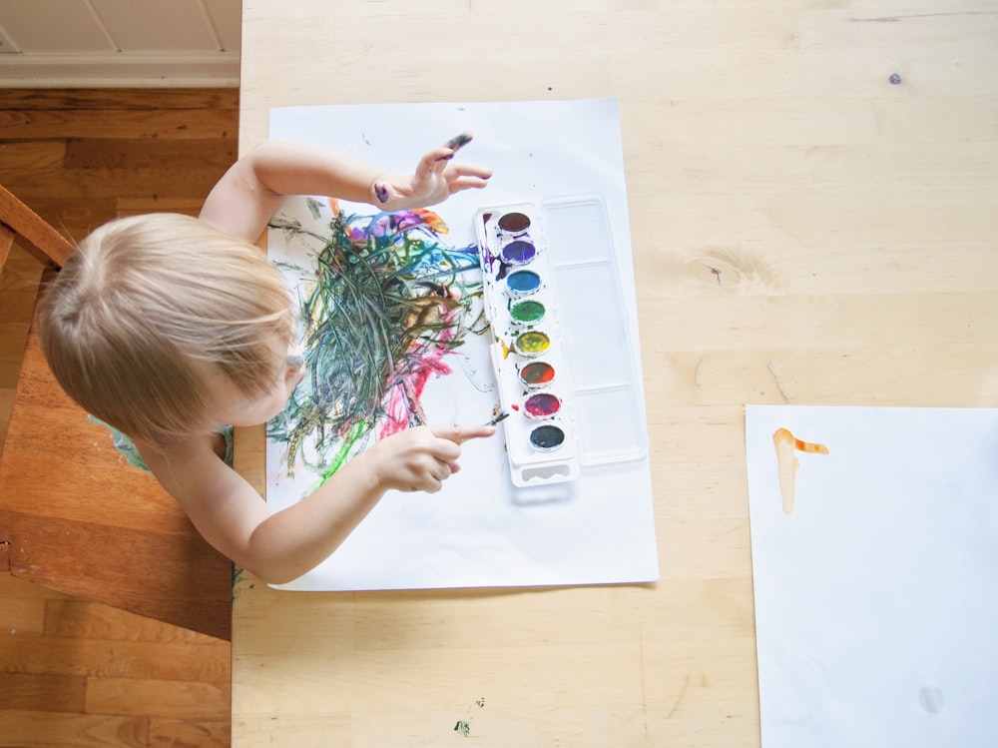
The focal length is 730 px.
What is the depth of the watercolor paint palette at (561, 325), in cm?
68.2
